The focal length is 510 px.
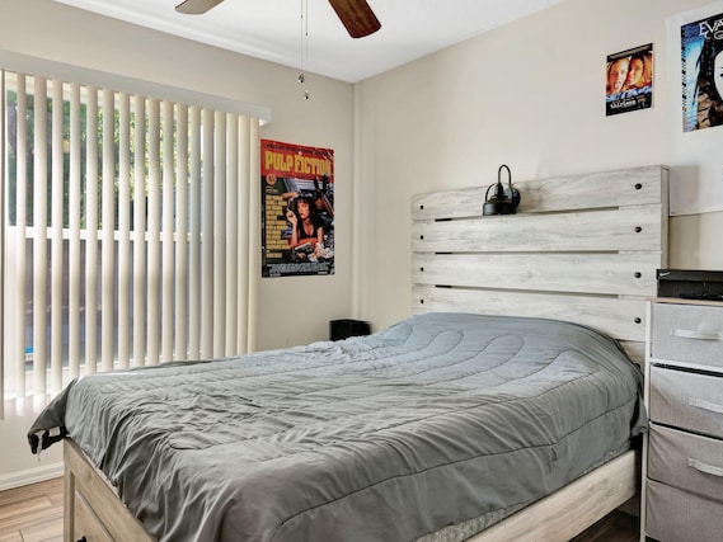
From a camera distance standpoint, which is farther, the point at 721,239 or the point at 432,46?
the point at 432,46

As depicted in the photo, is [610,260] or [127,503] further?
[610,260]

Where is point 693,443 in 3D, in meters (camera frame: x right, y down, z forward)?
(1.24, 0.65, 1.94)

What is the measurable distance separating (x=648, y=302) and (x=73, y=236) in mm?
2752

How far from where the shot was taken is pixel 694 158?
228 centimetres

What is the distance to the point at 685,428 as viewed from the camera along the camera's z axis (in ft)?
6.46

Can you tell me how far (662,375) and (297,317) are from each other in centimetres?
234

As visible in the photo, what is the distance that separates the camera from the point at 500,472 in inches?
57.4

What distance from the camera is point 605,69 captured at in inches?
101

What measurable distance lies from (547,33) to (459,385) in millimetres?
2055

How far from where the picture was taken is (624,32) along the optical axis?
2.50m

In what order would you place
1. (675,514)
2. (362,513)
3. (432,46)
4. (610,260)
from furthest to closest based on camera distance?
(432,46), (610,260), (675,514), (362,513)

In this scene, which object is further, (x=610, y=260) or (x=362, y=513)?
(x=610, y=260)

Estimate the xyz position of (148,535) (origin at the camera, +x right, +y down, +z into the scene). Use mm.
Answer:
(-542, 671, 1299)

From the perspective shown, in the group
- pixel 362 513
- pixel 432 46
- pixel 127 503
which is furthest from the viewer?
pixel 432 46

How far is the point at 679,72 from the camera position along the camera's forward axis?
233cm

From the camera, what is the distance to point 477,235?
3041mm

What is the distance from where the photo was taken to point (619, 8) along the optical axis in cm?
251

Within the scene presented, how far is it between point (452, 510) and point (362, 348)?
54.2 inches

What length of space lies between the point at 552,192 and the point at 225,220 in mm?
1933

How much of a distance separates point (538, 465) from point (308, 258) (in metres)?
2.44

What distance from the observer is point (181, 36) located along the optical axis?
311 centimetres

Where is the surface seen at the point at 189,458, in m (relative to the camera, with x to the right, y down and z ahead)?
(-0.41, 0.45, 1.22)
